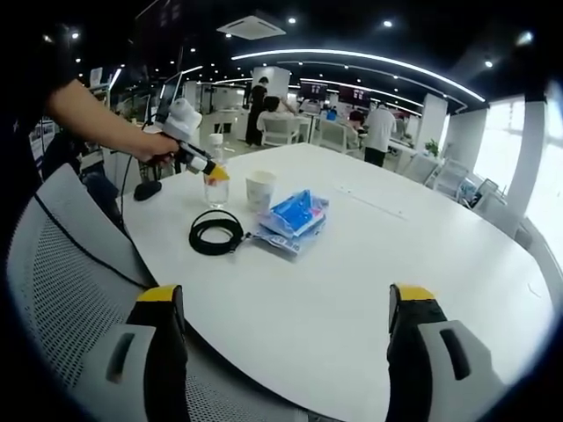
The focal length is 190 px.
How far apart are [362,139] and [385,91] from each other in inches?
148.43

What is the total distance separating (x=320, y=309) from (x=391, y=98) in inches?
248.12

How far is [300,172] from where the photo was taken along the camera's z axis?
0.716 m

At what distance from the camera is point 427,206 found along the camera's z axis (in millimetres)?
637

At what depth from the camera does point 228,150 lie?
11.389ft

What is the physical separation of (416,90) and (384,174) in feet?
18.373

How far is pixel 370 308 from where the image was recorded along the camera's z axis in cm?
24.7

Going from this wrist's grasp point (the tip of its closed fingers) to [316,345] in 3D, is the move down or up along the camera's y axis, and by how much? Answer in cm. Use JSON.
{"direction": "down", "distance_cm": 12.6}

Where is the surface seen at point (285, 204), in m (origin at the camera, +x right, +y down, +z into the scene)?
(0.001, -0.007, 0.405)

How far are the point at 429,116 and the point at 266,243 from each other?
5.781 meters

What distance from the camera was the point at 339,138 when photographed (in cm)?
234.7

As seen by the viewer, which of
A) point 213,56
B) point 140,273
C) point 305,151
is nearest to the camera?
point 140,273

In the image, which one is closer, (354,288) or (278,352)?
(278,352)

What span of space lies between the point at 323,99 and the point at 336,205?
334.4 cm

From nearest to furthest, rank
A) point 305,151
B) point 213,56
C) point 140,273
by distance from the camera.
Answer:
point 140,273
point 305,151
point 213,56

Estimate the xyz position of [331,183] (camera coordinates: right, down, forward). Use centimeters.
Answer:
(17.0, -9.0, 66.7)

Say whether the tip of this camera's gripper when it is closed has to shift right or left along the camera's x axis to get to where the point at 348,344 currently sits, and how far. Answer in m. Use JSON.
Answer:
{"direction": "right", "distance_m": 0.077}

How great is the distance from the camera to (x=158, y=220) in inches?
14.28

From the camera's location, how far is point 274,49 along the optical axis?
3.431 metres

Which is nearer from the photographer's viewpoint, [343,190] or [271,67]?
[343,190]

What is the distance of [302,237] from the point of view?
36.2cm

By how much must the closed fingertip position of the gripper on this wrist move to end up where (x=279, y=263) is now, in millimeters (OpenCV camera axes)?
(-21, 43, 191)

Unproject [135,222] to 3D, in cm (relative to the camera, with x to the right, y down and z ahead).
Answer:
(-35.2, 3.6, 33.5)

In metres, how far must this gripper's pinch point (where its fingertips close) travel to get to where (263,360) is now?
0.142

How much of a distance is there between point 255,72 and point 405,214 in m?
6.169

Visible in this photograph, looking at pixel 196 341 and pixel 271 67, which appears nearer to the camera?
pixel 196 341

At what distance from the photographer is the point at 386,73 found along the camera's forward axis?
11.087 ft
